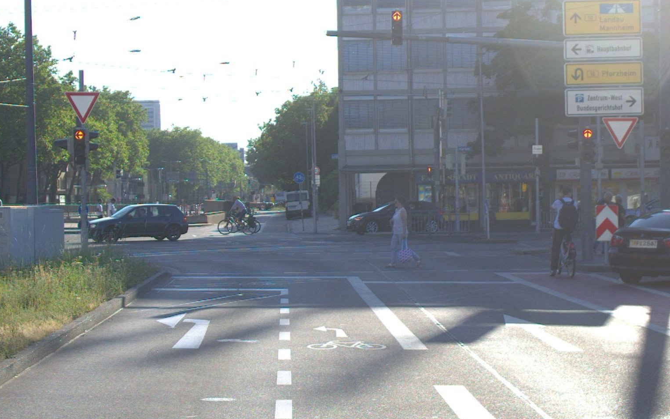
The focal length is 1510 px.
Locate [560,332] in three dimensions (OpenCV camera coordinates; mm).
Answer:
(2606, 1412, 17522)

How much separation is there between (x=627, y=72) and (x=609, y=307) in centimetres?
1521

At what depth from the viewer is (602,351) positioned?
1553 centimetres

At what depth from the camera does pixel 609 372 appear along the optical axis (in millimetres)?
13606

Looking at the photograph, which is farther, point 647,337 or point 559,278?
point 559,278

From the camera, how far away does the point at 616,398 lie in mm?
11764

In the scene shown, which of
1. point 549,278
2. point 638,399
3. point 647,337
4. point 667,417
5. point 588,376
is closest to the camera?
point 667,417

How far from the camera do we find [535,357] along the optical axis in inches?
581

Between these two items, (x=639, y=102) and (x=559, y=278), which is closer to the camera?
(x=559, y=278)

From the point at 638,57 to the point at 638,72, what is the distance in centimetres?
35

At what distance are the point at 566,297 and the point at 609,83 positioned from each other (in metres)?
13.5

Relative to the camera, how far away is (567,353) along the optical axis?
1515 cm

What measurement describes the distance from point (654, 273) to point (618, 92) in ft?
31.3

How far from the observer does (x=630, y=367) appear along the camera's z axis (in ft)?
46.4

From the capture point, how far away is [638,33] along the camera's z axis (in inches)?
1419

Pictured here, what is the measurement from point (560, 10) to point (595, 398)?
61258 mm

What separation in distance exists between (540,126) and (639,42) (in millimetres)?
37286

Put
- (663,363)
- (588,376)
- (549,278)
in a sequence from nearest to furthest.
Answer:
1. (588,376)
2. (663,363)
3. (549,278)

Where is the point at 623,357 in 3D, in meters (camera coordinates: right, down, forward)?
(2.85, 1.45, 14.98)

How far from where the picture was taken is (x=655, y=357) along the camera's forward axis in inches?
592

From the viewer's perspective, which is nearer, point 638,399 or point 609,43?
point 638,399

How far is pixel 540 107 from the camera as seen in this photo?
72.9m

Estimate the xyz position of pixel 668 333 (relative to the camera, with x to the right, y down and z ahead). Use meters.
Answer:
(3.92, 1.44, 17.82)
